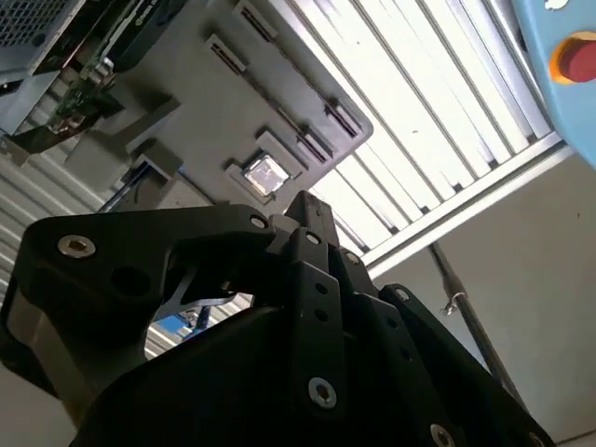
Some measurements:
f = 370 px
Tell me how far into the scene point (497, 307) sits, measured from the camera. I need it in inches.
51.1 in

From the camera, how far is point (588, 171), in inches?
42.0 in

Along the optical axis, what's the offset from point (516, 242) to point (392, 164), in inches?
-31.3 in

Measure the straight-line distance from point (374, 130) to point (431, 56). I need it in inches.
3.1 in

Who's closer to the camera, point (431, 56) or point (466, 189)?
Point (431, 56)

